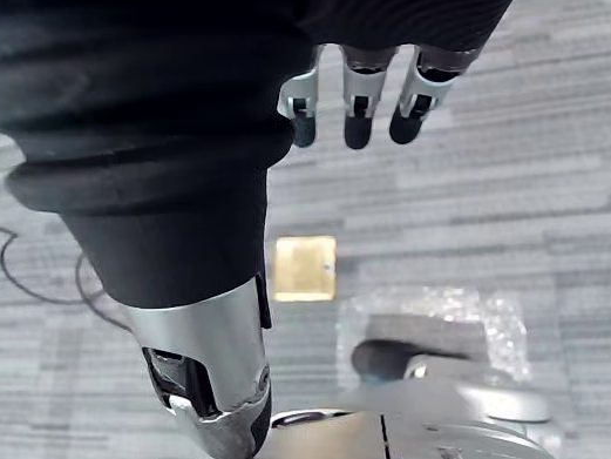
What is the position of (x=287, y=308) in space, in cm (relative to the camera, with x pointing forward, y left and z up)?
(60.4, 3.0, -13.5)

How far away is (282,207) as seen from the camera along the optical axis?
66.8 centimetres

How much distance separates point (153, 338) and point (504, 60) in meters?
0.749

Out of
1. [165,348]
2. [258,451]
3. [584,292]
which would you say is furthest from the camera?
[584,292]

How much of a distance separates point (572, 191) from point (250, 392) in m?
0.642

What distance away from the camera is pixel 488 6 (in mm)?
67

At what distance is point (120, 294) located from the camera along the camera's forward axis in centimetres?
6.3

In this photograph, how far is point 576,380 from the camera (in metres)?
0.490

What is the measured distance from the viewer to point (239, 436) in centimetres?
8.8

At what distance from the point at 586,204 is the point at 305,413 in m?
0.582

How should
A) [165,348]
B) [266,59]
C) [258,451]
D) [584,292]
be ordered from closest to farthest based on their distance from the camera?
[266,59] < [165,348] < [258,451] < [584,292]

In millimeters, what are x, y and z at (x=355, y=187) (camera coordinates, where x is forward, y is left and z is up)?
(640, -92, 76)

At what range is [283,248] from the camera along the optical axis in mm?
642

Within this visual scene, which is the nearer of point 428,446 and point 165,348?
point 165,348

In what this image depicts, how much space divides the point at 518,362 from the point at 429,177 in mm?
316

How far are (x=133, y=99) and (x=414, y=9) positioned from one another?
5.1cm

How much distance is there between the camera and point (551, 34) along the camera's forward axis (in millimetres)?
612

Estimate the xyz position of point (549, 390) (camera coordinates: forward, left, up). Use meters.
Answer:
(0.495, -0.354, -0.233)

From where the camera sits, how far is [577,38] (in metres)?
0.599

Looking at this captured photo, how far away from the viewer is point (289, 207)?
664mm

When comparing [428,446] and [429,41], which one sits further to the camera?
[428,446]

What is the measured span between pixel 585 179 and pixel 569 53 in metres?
0.230

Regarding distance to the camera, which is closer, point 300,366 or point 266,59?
point 266,59
